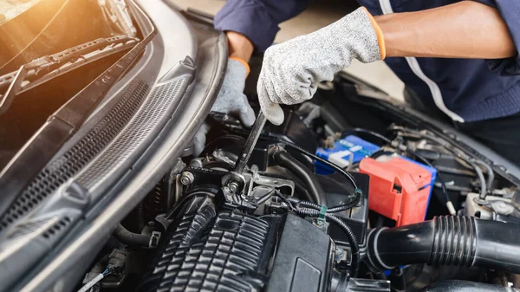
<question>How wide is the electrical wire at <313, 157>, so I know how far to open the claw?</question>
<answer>0.7 cm</answer>
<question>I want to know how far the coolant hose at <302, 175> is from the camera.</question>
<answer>94.1 cm</answer>
